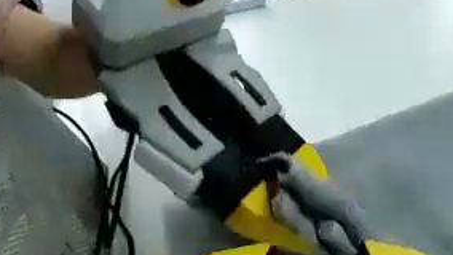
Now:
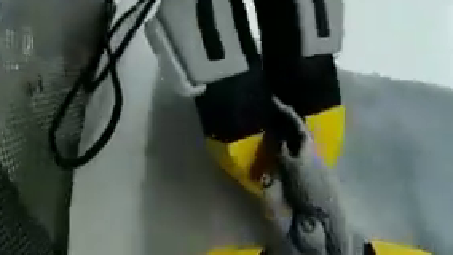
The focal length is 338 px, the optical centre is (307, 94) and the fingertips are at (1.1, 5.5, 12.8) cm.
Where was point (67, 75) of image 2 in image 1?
[86, 234]
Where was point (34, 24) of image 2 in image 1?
[41, 202]
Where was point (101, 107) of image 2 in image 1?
[120, 251]
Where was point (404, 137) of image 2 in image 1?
[398, 171]
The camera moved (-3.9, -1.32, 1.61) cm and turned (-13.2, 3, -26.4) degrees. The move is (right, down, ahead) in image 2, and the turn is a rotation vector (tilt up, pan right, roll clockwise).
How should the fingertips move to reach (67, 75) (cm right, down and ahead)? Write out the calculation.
Match in image 1: (86, 234)
Lens distortion: too large to triangulate
Estimated depth: about 17.8 cm
Right of the camera: about -15.6 cm
Down from the camera: about -1.2 cm
From the fingertips = (right, down, depth) - fingertips = (-15.6, -1.2, 17.8) - (1.1, 5.5, 12.8) = (-16.7, -6.7, 5.0) cm
If I closed now, would that point be between the fingertips? no
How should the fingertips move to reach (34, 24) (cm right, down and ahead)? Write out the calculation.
Match in image 1: (41, 202)
Lens distortion: too large to triangulate
Estimated depth: about 14.5 cm
Right of the camera: about -15.9 cm
Down from the camera: about -4.0 cm
From the fingertips = (right, down, depth) - fingertips = (-15.9, -4.0, 14.5) - (1.1, 5.5, 12.8) = (-17.0, -9.5, 1.7) cm
If I closed now, would that point be between the fingertips? no
